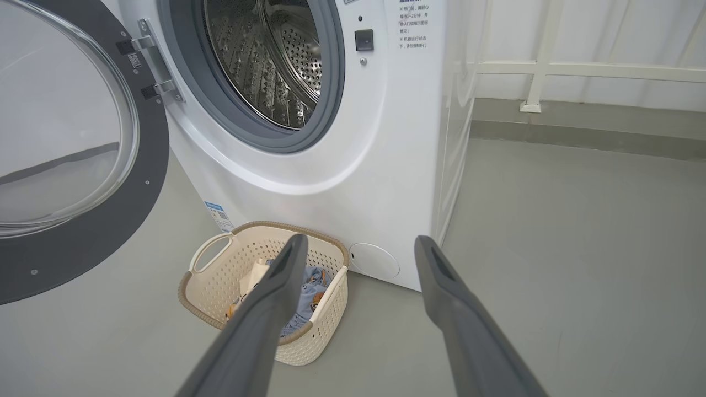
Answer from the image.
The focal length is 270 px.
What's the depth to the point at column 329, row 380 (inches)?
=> ~17 in
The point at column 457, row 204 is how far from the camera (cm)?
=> ~73 cm
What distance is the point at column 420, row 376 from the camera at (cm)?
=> ~43 cm
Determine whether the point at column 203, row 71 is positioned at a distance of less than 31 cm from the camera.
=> no
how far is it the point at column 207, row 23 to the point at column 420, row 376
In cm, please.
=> ~67 cm
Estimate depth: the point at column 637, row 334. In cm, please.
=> ~42 cm
